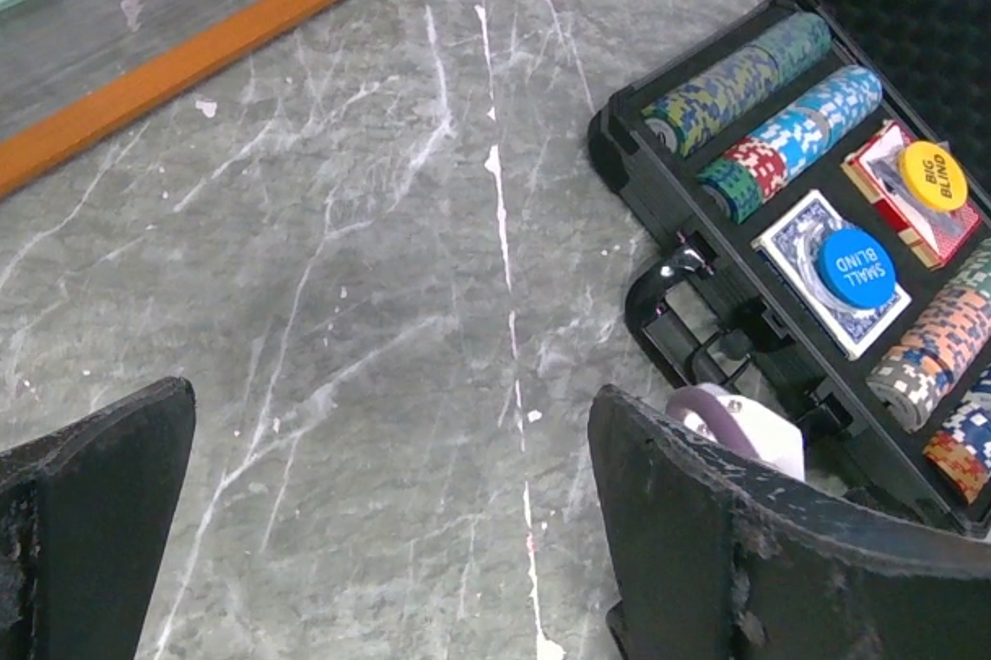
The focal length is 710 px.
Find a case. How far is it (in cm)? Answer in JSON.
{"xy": [770, 337], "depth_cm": 41.0}
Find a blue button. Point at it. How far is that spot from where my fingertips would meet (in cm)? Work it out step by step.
Where the fingertips would meet: at (387, 392), depth ≈ 14.9 cm
Blue button: at (851, 264), depth ≈ 40.4 cm
Forward = object depth - fingertip depth = 40.4 - 14.9 = 25.5 cm
Right of the fingertips ≈ 25.8 cm
Down from the fingertips ≈ -4.4 cm
Total distance = √(forward² + right² + down²) = √(25.5² + 25.8² + (-4.4)²) = 36.5 cm
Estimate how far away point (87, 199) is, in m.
0.371
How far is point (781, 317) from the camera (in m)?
0.407
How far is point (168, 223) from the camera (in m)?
0.379
